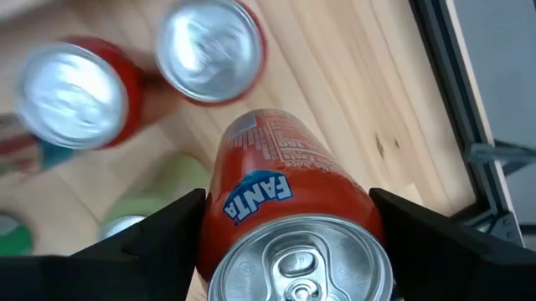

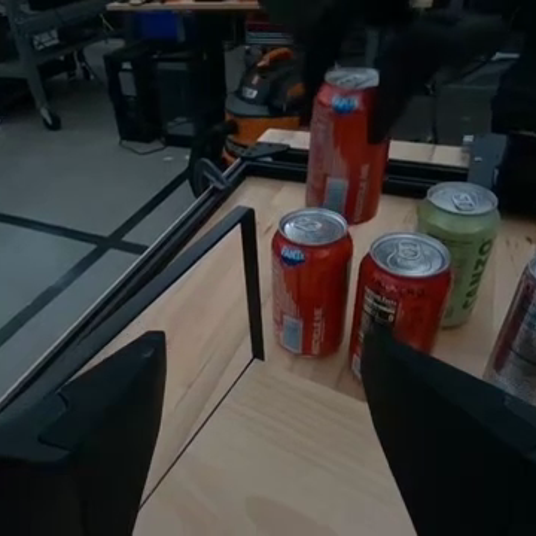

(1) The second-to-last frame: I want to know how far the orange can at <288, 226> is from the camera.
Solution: The scene depth at the orange can at <288, 226> is 0.070 meters.
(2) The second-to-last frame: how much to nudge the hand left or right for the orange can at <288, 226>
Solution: Measured sideways from the fingers, the position of the orange can at <288, 226> is 0.005 meters to the left.
